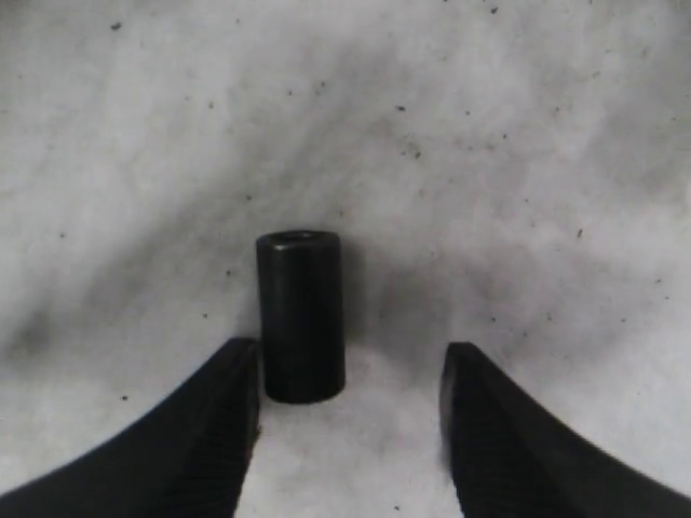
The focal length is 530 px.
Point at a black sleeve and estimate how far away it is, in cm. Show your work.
Location: (301, 316)
Edges: (260, 319), (343, 315)
Span in the image = sqrt((343 - 260)**2 + (319 - 315)**2) = 83 px
True span ~ 1.7 cm
Depth = focal length * true span / span in the image = 530 * 1.7 / 83 = 10.9 cm
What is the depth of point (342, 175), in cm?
11.6
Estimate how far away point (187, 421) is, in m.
0.081
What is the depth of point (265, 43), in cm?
10.8
